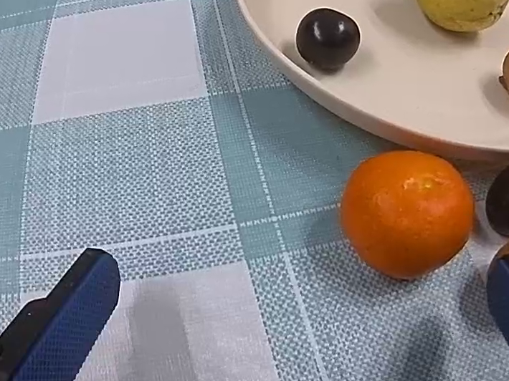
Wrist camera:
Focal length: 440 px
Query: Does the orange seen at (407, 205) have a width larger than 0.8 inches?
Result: yes
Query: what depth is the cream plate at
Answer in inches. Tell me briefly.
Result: The camera sees the cream plate at a depth of 7.5 inches.
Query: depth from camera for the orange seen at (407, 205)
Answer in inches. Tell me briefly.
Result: From the viewpoint of this photo, the orange seen at (407, 205) is 4.6 inches away.
